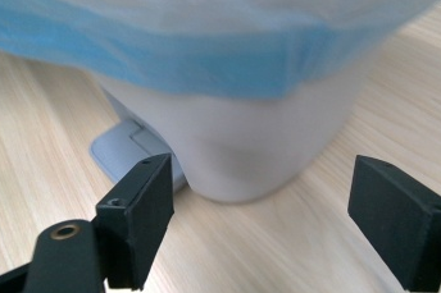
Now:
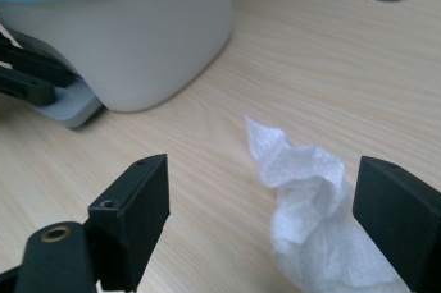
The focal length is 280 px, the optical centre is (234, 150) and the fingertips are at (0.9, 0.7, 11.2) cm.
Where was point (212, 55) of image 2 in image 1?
[327, 139]
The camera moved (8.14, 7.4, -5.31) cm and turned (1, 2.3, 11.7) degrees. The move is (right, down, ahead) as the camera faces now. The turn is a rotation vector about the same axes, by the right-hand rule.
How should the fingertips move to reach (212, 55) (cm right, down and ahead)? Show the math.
Same point in image 1: (327, 139)
Lens distortion: small
Corrected for the turn = (327, 139) rotated by (-1, -2.3, -11.7) degrees = (311, 127)
Parallax in x = 311 − 212 = 99 px
Pixels from centre = 311 − 234 = 77 px
Depth = (focal length × move right − pixels from centre × move ahead) / parallax = (280 × 8.14 − 77 × (-5.31)) / 99 = (2279.2 − (-408.87)) / 99 = 2688.07 / 99 = 27.2 cm
Right of the camera = (x − centre x) × depth / focal length = (212 − 234) × 27.2 / 280 = -2.1 cm
Down from the camera = (y − centre y) × depth / focal length = (55 − 150) × 27.2 / 280 = -9.2 cm
Offset = (right, down, depth) − fingertips = (-2.1, -9.2, 27.2) − (0.9, 0.7, 11.2) = (-3.0, -9.9, 16.0) cm
If I closed now, would that point be between the fingertips? no
